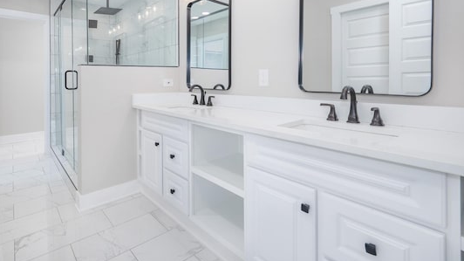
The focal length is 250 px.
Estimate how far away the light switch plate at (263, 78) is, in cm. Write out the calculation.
Edges: (263, 69), (263, 86)
Real size ≈ 13.1 cm
Size in pixels = 86 − 69 = 17 px
Depth = focal length × real size ÷ size in pixels = 250 × 13.1 ÷ 17 = 192.6 cm
